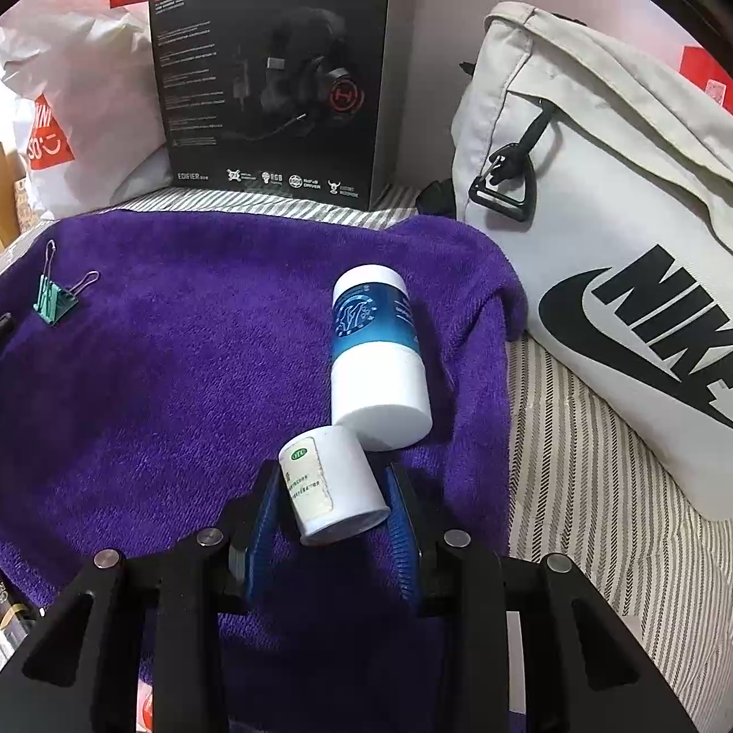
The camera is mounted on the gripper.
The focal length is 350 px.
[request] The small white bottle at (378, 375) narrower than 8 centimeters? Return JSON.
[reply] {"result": true}
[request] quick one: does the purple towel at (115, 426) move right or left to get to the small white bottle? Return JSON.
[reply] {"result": "right"}
